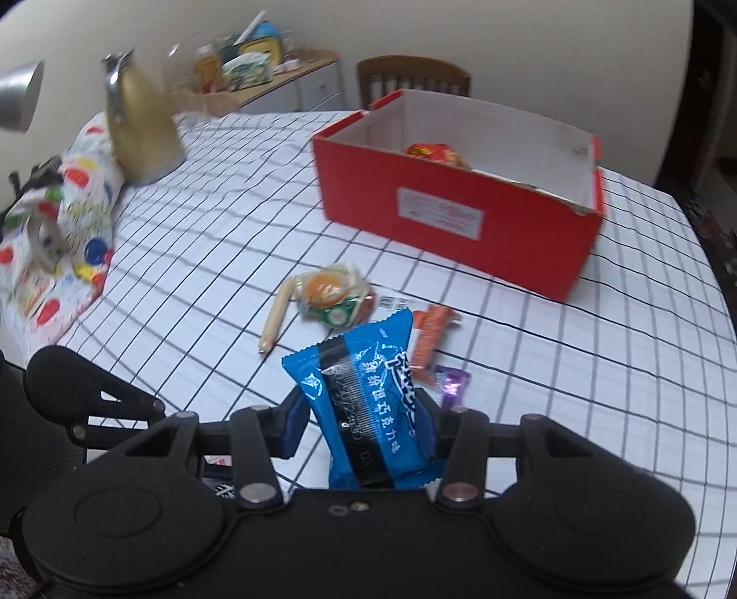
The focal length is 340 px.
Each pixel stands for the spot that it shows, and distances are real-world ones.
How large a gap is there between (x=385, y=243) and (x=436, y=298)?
9.1 cm

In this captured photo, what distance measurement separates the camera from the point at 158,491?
0.050 metres

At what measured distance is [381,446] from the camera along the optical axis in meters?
0.125

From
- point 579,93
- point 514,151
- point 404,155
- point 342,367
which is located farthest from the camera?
point 579,93

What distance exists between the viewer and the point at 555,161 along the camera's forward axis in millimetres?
364

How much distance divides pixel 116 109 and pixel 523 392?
0.718m

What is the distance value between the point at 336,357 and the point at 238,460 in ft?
0.237

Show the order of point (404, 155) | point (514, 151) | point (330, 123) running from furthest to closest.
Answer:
point (330, 123) > point (514, 151) > point (404, 155)

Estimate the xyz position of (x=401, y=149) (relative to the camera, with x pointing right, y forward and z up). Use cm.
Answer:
(6.2, 47.9, 25.1)

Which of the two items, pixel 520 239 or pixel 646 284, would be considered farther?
pixel 646 284

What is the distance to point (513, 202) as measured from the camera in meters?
0.241

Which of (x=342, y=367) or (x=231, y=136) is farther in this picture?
(x=231, y=136)

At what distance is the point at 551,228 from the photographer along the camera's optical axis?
0.777 ft

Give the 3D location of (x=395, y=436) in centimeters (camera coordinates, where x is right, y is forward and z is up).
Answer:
(1.3, 12.6, -4.7)

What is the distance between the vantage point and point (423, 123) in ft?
1.418

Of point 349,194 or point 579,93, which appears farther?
point 579,93

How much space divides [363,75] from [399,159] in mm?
1084

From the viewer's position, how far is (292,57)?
3.222 ft

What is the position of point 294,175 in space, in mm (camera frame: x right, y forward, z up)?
(-98, 471, 205)

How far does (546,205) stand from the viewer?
0.734 ft

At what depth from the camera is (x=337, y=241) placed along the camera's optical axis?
0.366 metres

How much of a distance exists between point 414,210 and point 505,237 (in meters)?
0.088

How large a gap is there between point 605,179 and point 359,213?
1.413ft
